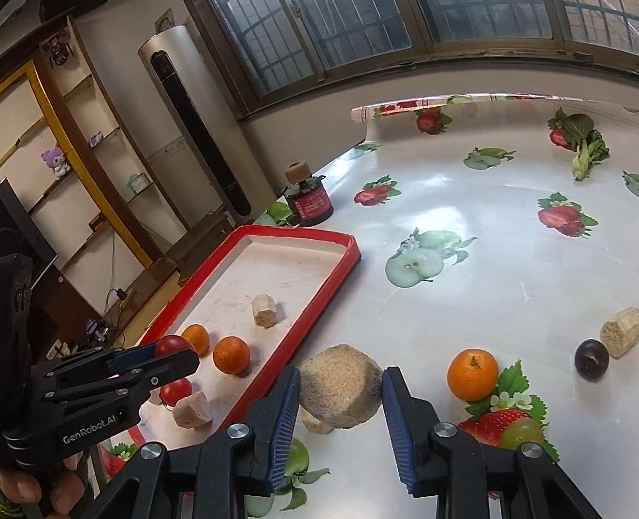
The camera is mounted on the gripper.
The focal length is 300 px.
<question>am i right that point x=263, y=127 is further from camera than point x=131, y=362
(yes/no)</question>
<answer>Yes.</answer>
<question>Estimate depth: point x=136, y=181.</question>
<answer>~171.3 cm.</answer>
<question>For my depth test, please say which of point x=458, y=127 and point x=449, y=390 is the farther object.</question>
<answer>Point x=458, y=127.</answer>
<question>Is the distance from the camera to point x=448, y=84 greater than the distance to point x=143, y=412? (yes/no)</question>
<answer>Yes.</answer>
